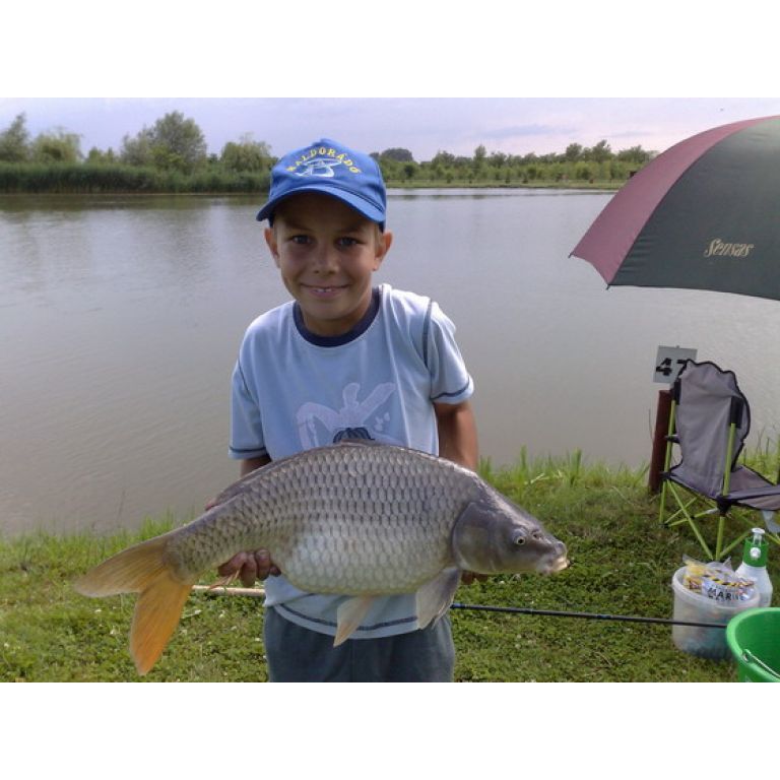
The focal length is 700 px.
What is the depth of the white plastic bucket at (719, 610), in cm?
213.7
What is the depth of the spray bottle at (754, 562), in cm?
218.4
